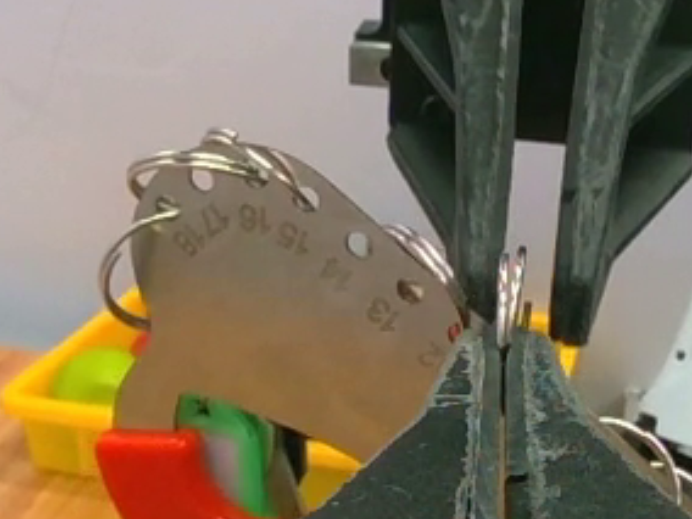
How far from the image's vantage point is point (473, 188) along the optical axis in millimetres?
162

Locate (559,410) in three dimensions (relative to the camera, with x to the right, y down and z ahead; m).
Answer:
(0.023, 0.016, 0.111)

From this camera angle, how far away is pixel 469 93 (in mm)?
166

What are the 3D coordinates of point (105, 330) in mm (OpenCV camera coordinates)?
(-180, 54, 850)

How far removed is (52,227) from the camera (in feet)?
3.232

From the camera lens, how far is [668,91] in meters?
0.193

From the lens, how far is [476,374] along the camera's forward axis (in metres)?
0.124

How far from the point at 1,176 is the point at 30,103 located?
7.8cm

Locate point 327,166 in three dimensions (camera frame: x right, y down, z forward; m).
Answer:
(-0.012, -0.077, 0.888)

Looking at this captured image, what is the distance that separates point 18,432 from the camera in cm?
82.7

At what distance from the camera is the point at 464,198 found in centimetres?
16.4

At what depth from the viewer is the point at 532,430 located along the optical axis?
105mm

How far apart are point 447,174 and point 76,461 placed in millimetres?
610

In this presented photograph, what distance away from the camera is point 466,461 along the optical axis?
0.097 metres
